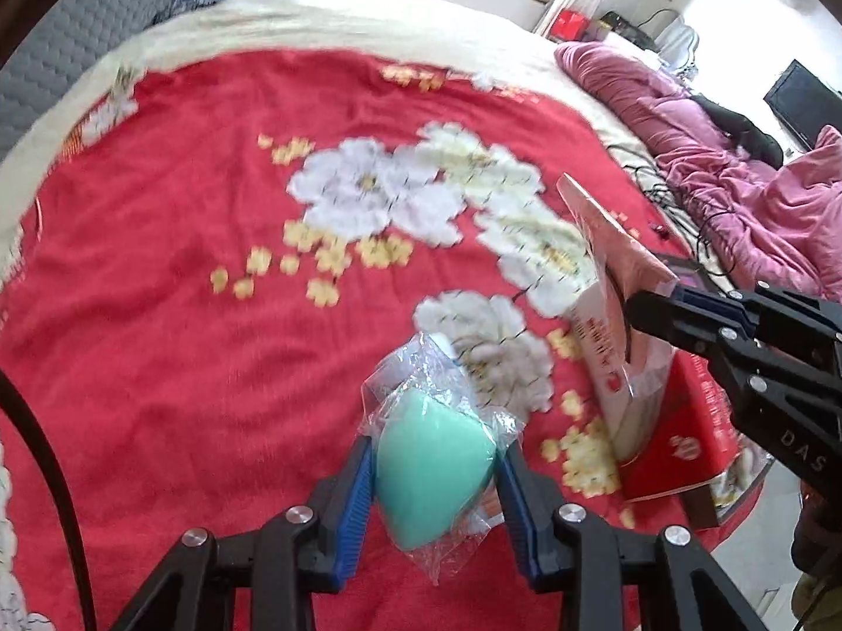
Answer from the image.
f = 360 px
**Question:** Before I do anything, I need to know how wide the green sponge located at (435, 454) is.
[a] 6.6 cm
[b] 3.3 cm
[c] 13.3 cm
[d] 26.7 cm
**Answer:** [b] 3.3 cm

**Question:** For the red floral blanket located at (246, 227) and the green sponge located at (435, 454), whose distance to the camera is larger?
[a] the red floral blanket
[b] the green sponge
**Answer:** [a] the red floral blanket

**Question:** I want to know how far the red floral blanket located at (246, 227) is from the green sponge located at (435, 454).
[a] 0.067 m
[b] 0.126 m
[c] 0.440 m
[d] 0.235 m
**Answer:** [d] 0.235 m

